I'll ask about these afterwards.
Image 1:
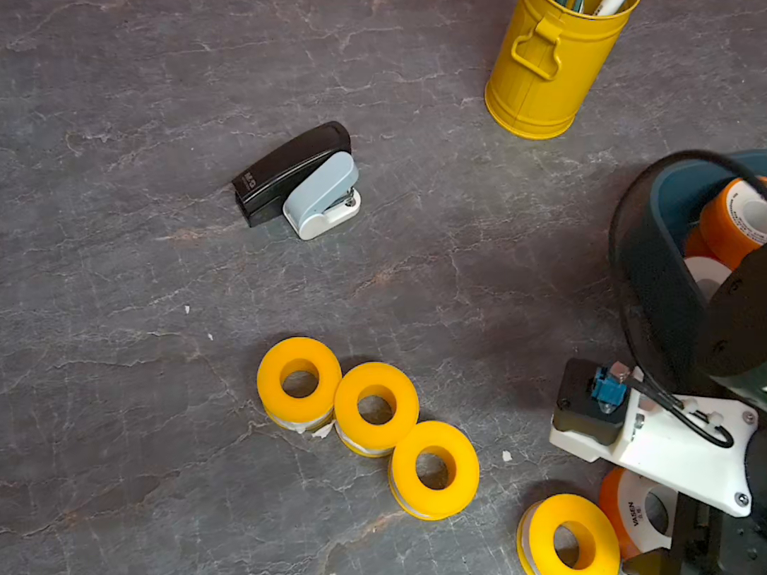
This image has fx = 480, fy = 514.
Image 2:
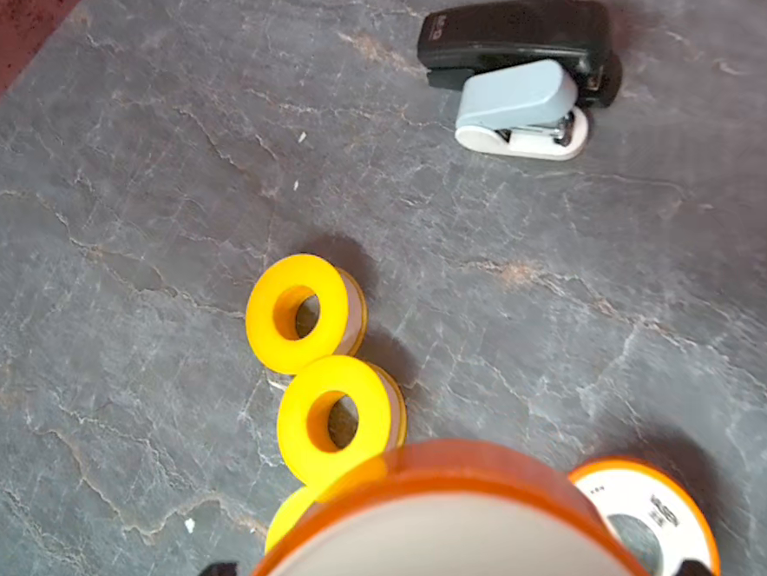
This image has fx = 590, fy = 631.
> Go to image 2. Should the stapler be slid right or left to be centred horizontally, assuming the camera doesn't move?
left
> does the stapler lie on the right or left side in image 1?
left
